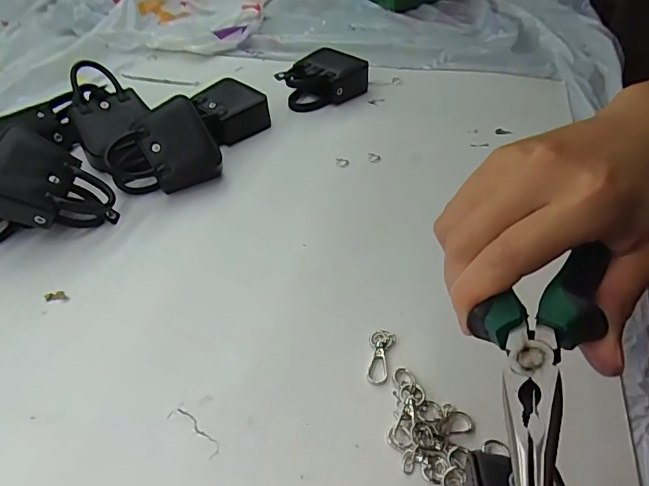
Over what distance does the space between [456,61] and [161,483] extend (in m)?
0.576

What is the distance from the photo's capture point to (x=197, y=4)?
801 mm

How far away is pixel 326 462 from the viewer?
0.906 feet

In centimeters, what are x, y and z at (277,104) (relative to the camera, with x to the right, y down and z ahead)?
(-5.4, -15.8, 54.5)

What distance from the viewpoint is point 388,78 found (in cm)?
60.4

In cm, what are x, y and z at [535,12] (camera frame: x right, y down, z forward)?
(30.9, -33.8, 70.5)

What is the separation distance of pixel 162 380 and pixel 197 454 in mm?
59

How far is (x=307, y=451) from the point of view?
28.1 centimetres

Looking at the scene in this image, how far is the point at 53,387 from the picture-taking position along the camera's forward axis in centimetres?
31.6

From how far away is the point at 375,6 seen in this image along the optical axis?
0.759 m

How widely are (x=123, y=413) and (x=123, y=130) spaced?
0.283 metres

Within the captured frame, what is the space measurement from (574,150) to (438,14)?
2.128ft

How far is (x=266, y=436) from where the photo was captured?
0.947 feet

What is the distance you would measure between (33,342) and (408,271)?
0.278 meters

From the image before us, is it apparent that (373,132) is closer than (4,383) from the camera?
No

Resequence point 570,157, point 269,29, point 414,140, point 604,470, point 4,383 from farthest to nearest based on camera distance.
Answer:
point 269,29
point 414,140
point 4,383
point 604,470
point 570,157

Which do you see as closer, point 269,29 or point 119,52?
point 119,52

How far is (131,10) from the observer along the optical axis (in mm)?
731

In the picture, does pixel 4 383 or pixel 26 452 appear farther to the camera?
pixel 4 383

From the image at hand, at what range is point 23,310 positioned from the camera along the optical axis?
36.4cm

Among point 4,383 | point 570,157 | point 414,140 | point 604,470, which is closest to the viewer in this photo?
point 570,157

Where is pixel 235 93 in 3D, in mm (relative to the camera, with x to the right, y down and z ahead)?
(-95, -161, 517)

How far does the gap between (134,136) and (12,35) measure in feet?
1.452
